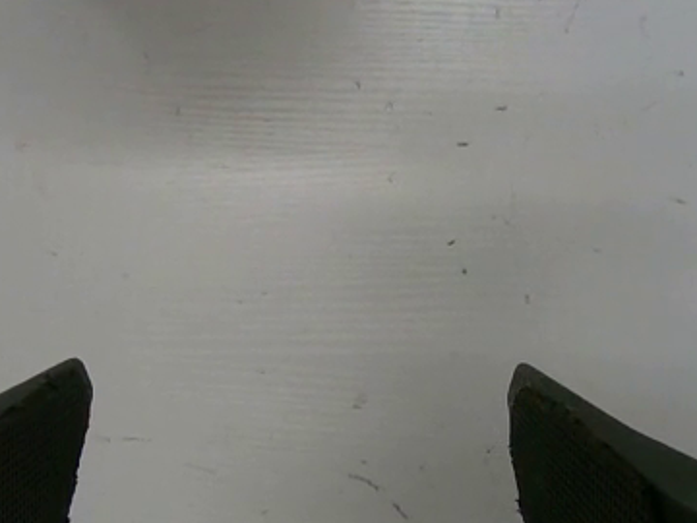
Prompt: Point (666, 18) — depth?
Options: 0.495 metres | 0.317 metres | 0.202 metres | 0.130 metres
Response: 0.317 metres

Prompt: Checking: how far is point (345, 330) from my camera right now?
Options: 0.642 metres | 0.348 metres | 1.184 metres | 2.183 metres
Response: 0.348 metres

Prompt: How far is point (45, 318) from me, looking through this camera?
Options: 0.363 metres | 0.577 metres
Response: 0.363 metres

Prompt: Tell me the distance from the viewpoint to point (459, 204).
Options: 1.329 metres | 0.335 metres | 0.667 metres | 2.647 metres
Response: 0.335 metres

